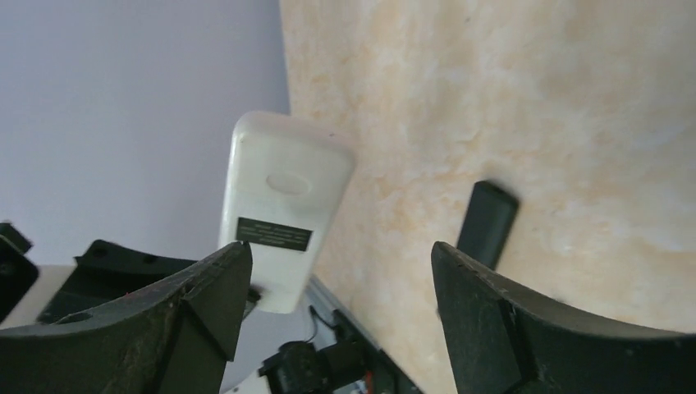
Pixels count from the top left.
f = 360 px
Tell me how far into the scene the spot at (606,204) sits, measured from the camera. The depth is 7.9 inches.
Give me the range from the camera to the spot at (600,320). About 2.9 inches.
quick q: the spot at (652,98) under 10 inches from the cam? yes
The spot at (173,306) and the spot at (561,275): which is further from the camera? The spot at (561,275) is further away.
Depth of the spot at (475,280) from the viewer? Maybe 4.0 inches.
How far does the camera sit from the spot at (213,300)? About 4.3 inches from the camera.
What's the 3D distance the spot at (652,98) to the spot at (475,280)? About 6.1 inches.
